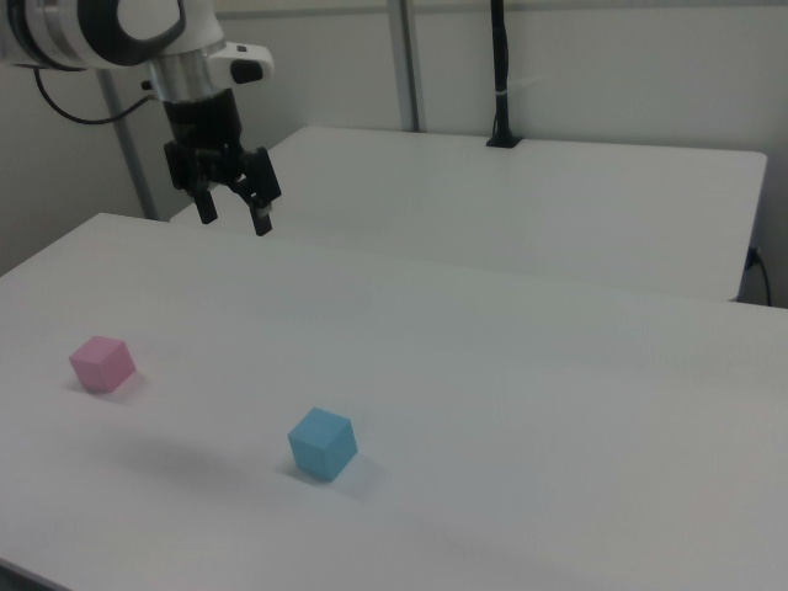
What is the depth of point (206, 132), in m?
0.799
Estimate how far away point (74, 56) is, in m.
0.683
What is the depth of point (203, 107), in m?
0.786
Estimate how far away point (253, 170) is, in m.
0.811
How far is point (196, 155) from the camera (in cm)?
85.3
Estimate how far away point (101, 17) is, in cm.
64.9
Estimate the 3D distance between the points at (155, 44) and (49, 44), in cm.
9.4
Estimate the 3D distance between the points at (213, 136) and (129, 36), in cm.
15.5
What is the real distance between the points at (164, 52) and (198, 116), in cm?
7.2
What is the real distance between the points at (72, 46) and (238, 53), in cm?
16.7
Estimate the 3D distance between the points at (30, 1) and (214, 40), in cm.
17.6
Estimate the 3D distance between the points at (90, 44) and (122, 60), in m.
0.031
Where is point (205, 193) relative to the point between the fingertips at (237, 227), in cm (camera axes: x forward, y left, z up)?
0.6, 4.0, 4.1
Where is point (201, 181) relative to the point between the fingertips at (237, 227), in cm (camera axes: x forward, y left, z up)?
-2.1, 3.8, 5.2
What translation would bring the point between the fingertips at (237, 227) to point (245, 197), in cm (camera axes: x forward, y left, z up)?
-5.8, -2.2, 2.8
